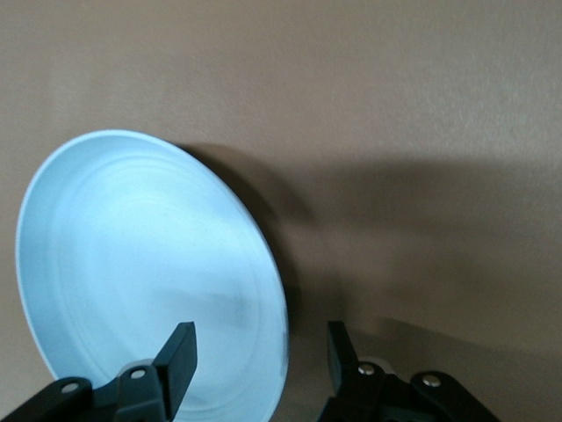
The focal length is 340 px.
distance camera pixel (264, 53)
(in cm)
Answer: Pixel (264, 53) sits about 17.0cm away.
distance camera pixel (471, 40)
(in cm)
Answer: 13.3cm.
Depth reading at pixel (337, 233) in cm?
Answer: That's 16.7cm.
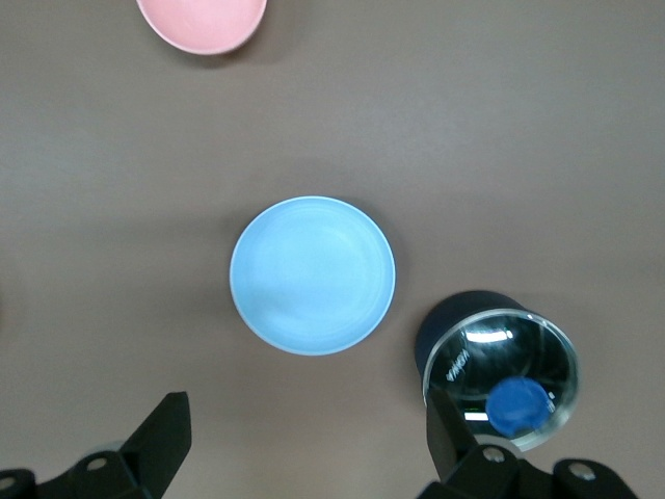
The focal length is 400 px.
distance camera pixel (361, 221)
(in cm)
Answer: Pixel (361, 221) sits about 48.5cm away.
distance camera pixel (623, 445)
(in cm)
Answer: 54.1cm.
Depth reading at pixel (463, 301) in cm?
Answer: That's 47.6cm.
